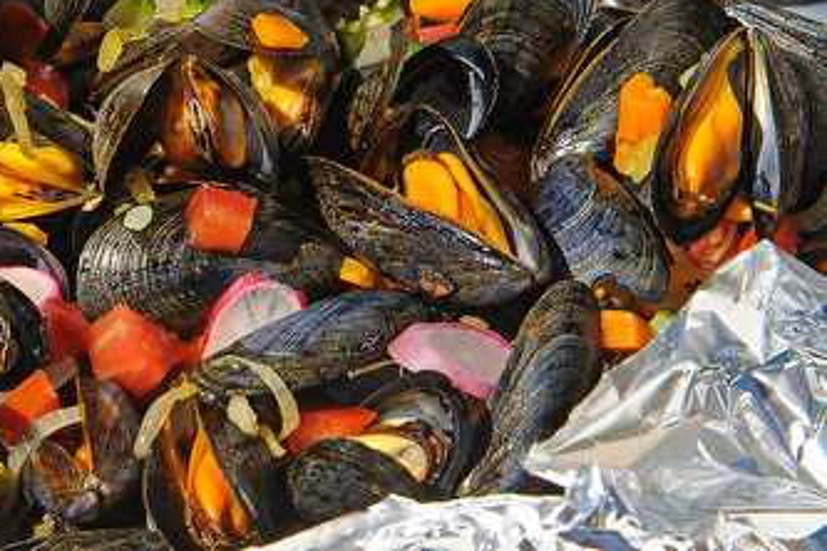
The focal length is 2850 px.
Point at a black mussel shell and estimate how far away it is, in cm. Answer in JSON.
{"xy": [192, 269], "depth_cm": 58.6}
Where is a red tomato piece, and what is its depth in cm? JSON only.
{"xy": [132, 351], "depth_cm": 57.6}
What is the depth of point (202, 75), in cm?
59.6
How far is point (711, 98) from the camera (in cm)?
58.1
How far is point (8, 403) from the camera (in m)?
0.569
